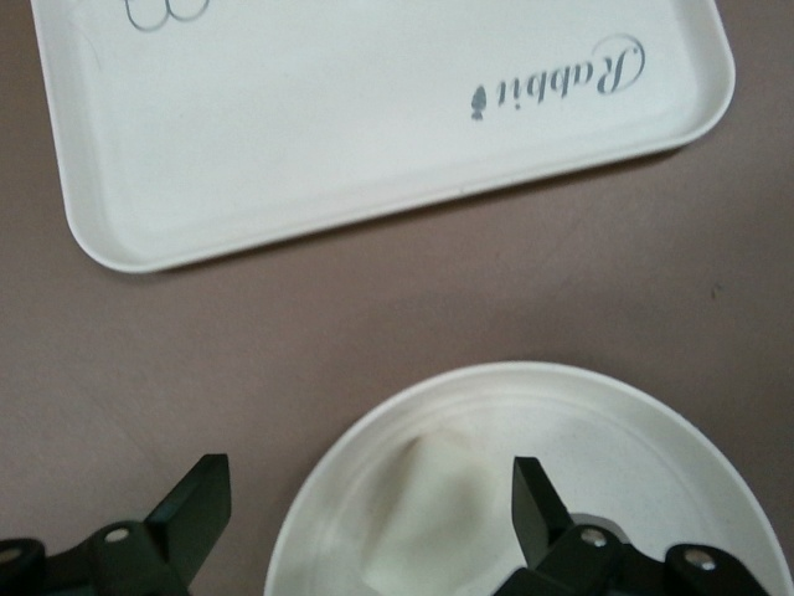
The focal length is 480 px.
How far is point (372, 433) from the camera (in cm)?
19.1
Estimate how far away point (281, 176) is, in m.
0.22
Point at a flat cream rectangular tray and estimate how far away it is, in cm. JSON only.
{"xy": [371, 138], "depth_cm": 22.1}
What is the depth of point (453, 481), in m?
0.20
